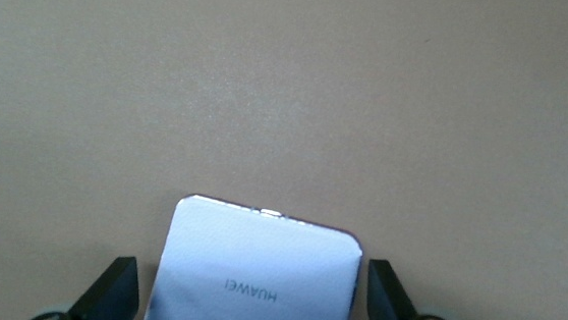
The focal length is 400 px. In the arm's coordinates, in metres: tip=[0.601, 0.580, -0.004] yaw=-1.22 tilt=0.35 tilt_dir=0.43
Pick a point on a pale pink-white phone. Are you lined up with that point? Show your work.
Pale pink-white phone: pixel (250, 298)
Where the gripper would land: (256, 269)
Offset right in the image ≈ -0.001 m
Offset up in the image ≈ -0.009 m
Image right, in the arm's axes = (cos(yaw), sin(yaw)) = (cos(-1.22), sin(-1.22)) = (0.344, -0.939)
Image up, in the arm's axes = (-sin(yaw), cos(yaw)) = (0.939, 0.344)
Move = offset right × image right + offset up × image up = -0.001 × (0.344, -0.939) + (-0.009) × (0.939, 0.344) = (-0.009, -0.002) m
Goal = tip + move = (0.601, 0.580) + (-0.009, -0.002) = (0.592, 0.578) m
Length of the move = √((-0.009)² + (-0.002)²) = 0.009 m
Lined up (within 0.02 m)? 0.009 < 0.02, so yes
